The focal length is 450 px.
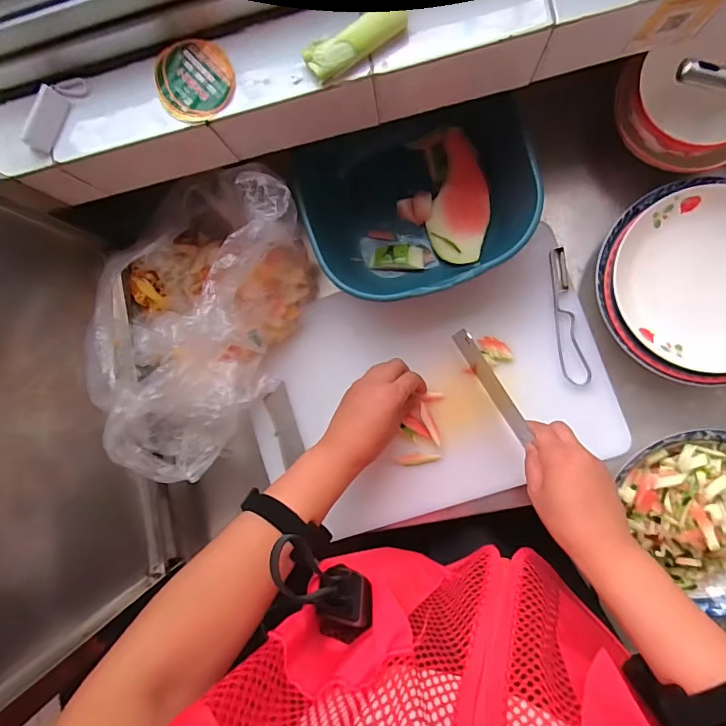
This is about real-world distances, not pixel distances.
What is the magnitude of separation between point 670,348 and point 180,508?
63.1cm

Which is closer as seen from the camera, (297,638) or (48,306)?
(297,638)

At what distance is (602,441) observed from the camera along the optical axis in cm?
52.4

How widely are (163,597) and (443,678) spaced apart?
21.1 centimetres

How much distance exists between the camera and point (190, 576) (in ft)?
1.153

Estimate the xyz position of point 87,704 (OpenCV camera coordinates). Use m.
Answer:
(-0.169, 0.210, 0.276)

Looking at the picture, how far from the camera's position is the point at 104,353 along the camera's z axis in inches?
18.16

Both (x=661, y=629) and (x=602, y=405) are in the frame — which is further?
(x=602, y=405)

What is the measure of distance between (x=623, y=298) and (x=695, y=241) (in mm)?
106

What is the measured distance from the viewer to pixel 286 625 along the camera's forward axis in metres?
0.378

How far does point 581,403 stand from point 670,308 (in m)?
0.140

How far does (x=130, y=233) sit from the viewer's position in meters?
0.584

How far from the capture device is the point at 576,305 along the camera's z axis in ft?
1.746

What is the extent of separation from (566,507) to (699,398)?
259 mm

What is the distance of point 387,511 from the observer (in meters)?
0.560

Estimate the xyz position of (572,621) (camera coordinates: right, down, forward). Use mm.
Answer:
(190, 234, 406)

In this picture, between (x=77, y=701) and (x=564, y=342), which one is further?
(x=564, y=342)

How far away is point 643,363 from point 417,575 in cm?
33.5

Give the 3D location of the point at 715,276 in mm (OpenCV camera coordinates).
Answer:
(389, -95, 496)

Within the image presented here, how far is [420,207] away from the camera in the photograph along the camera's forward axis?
0.558m

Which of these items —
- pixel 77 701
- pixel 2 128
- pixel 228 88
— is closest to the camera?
pixel 77 701

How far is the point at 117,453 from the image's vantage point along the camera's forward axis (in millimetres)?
467

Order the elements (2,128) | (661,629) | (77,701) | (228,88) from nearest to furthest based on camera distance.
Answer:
(77,701) < (661,629) < (228,88) < (2,128)
